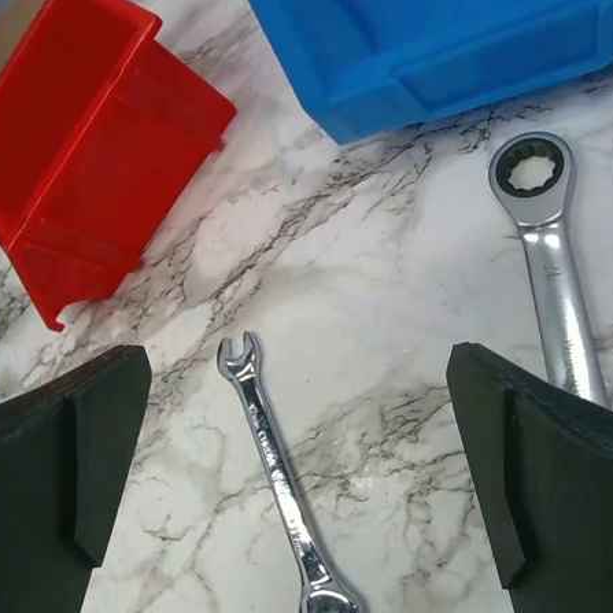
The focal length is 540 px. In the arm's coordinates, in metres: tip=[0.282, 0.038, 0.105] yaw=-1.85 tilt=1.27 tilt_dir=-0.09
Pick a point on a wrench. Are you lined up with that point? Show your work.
Wrench: pixel (320, 582)
Where the gripper would land if lowered vertically: (420, 397)
Error right in the picture ≈ -0.049 m
Error up in the picture ≈ -0.072 m
Picture right, in the arm's axes = (cos(yaw), sin(yaw)) = (cos(-1.85), sin(-1.85)) = (-0.276, -0.961)
Picture up, in the arm's axes = (-sin(yaw), cos(yaw)) = (0.961, -0.276)
Move = error right * picture right + error up * picture up = -0.049 * (-0.276, -0.961) + (-0.072) * (0.961, -0.276) = (-0.056, 0.067) m
New position = tip + move = (0.282, 0.038) + (-0.056, 0.067) = (0.226, 0.105) m
Distance to move = sqrt((-0.056)^2 + 0.067^2) = 0.087 m
Lined up (within 0.02 m)? 0.087 >= 0.02, so no
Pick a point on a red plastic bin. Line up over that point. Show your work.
Red plastic bin: pixel (93, 126)
Where the gripper would land if lowered vertically: (420, 397)
Error right in the picture ≈ -0.128 m
Error up in the picture ≈ 0.133 m
Picture right, in the arm's axes = (cos(yaw), sin(yaw)) = (cos(-1.85), sin(-1.85)) = (-0.276, -0.961)
Picture up, in the arm's axes = (-sin(yaw), cos(yaw)) = (0.961, -0.276)
Move = error right * picture right + error up * picture up = -0.128 * (-0.276, -0.961) + 0.133 * (0.961, -0.276) = (0.163, 0.086) m
New position = tip + move = (0.282, 0.038) + (0.163, 0.086) = (0.445, 0.124) m
Distance to move = sqrt(0.163^2 + 0.086^2) = 0.184 m
Already lined up (within 0.02 m)? 0.184 >= 0.02, so no
